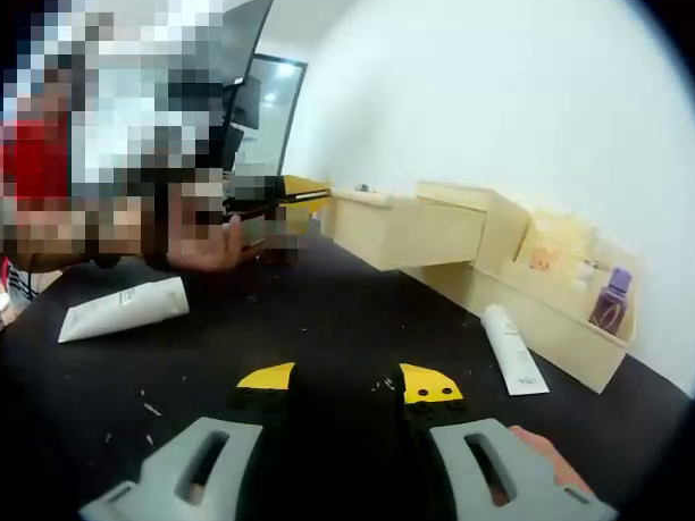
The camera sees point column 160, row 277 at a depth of 19 centimeters.
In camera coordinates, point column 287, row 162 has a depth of 218 centimeters.
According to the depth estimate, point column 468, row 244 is 24 centimeters from the camera.
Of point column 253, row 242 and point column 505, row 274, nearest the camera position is point column 253, row 242.
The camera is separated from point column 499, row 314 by 20 centimeters.
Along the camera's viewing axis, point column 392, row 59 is 72 centimeters out.
